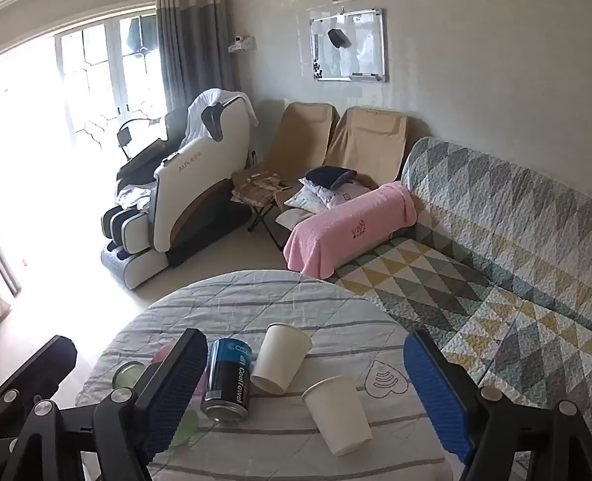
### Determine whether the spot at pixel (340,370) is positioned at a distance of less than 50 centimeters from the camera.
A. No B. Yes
B

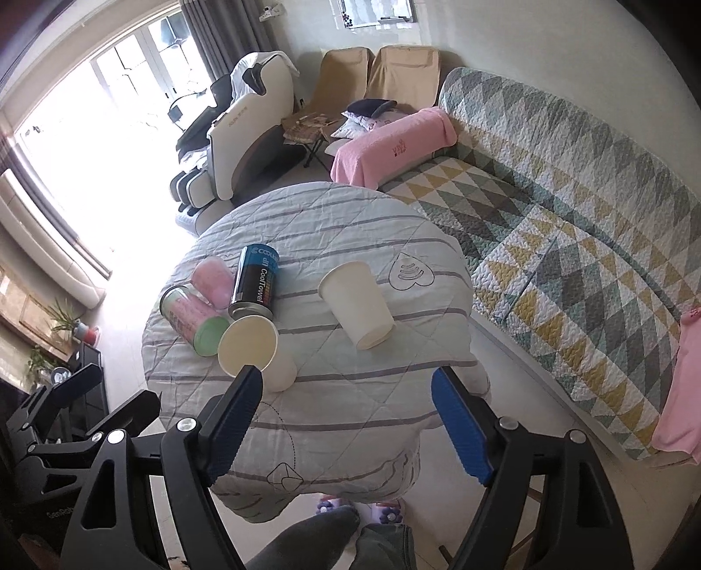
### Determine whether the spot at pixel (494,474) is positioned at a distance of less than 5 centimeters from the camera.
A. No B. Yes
A

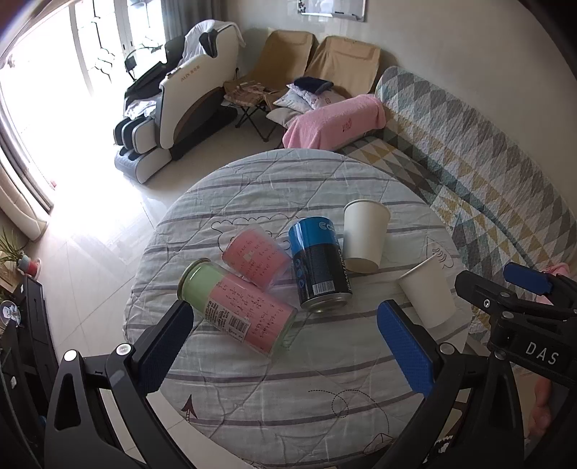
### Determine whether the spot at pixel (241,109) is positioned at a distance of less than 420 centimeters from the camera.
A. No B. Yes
B

